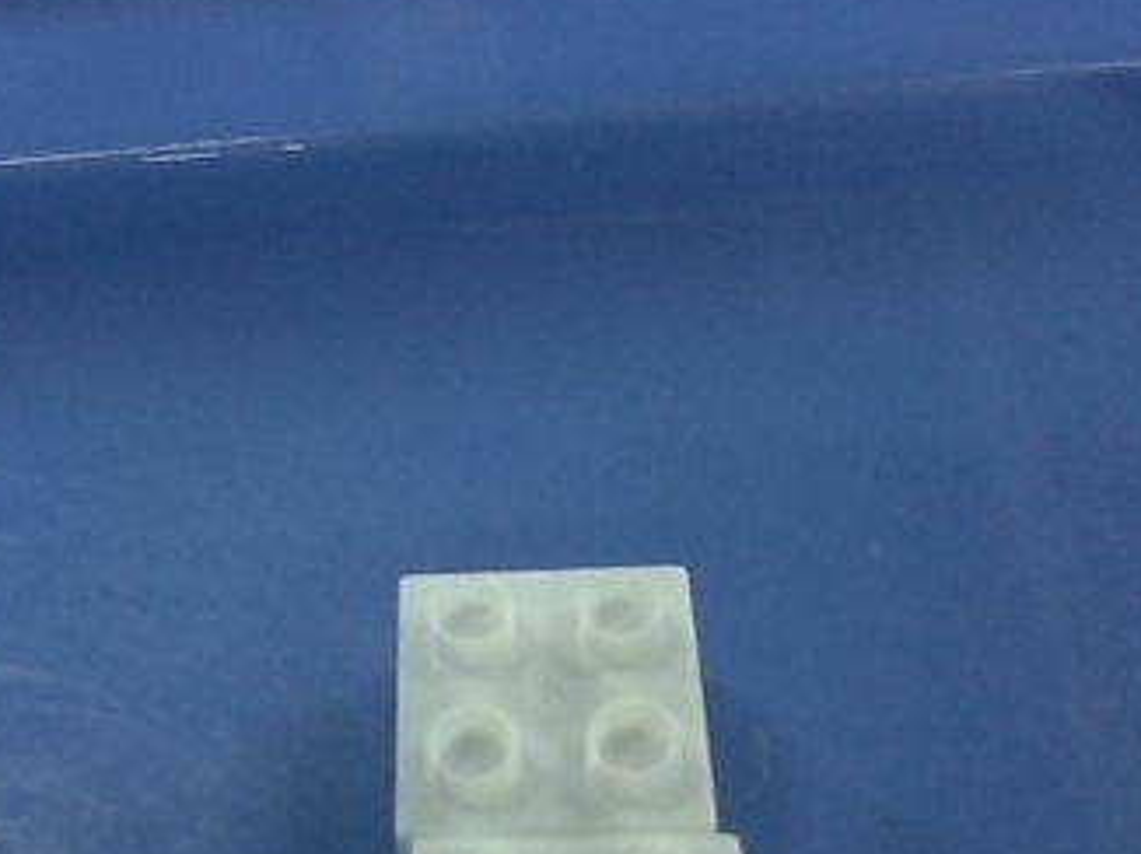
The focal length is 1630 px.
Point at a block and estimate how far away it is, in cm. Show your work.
Pixel: (551, 687)
Opposite edges: (398, 716), (701, 692)
Apparent size = √((701 − 398)² + (716 − 692)²) = 304 px
Actual size ≈ 3.2 cm
Distance = focal length × actual size / apparent size = 1630 × 3.2 / 304 = 17.2 cm
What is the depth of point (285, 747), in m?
0.19
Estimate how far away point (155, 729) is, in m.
0.19
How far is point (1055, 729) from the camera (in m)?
0.19
